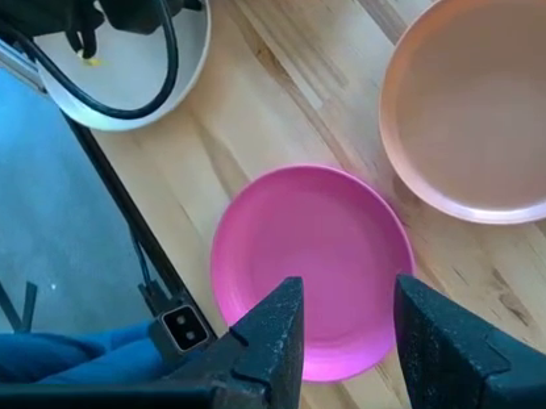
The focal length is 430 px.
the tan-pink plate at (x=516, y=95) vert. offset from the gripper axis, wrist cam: 3.2 cm up.
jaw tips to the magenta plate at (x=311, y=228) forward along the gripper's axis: 27.9 cm.
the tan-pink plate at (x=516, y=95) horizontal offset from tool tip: 15.1 cm to the right.
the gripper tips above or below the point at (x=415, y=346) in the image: Above.
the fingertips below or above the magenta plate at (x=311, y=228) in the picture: Below.
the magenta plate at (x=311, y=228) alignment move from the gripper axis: 0.9 cm to the left / 9.1 cm down.
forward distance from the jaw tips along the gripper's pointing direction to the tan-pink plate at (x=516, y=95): 25.0 cm.
